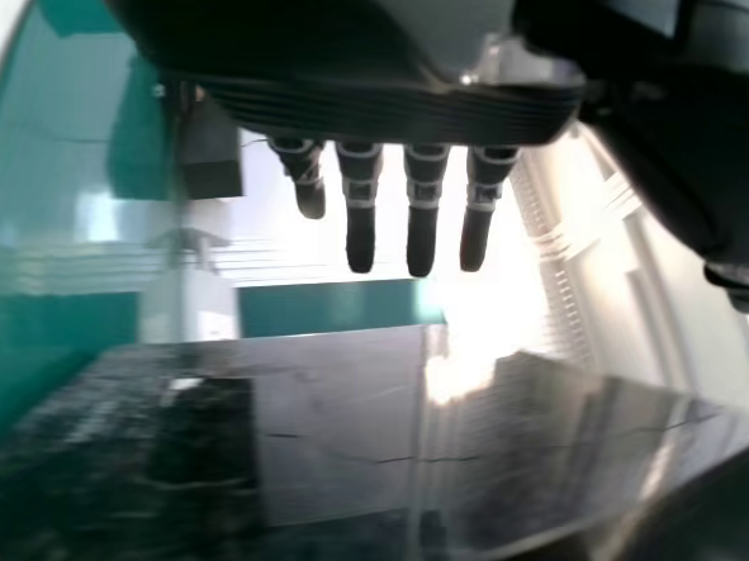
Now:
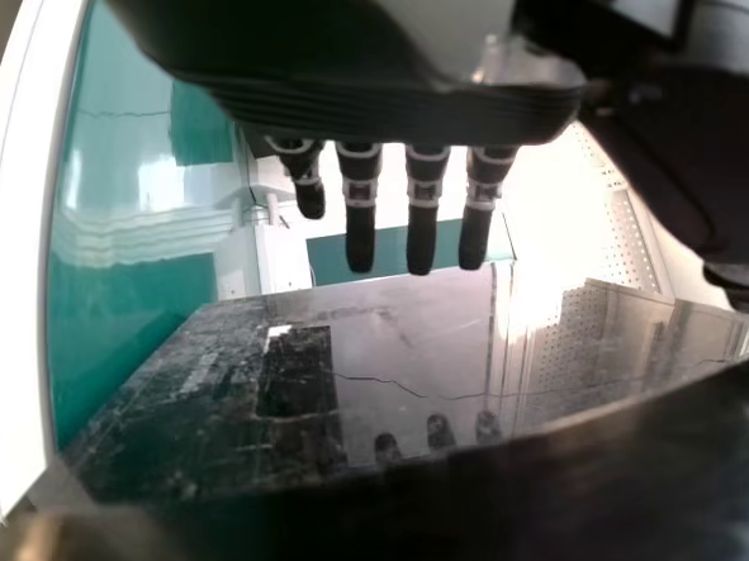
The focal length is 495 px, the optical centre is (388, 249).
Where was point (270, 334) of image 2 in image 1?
[174, 387]
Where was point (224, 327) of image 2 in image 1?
[130, 374]
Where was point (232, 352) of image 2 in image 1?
[132, 403]
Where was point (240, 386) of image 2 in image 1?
[132, 442]
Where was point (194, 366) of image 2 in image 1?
[89, 414]
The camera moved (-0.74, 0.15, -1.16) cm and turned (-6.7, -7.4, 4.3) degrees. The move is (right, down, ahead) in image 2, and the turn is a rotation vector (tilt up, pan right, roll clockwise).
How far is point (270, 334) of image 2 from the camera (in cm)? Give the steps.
Same point in image 1: (174, 387)
Lens distortion: too large to triangulate
Depth by eye ≈ 22.7 cm
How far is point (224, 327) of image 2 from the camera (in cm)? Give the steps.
Same point in image 1: (130, 374)
Lens distortion: too large to triangulate
Depth by eye ≈ 25.3 cm
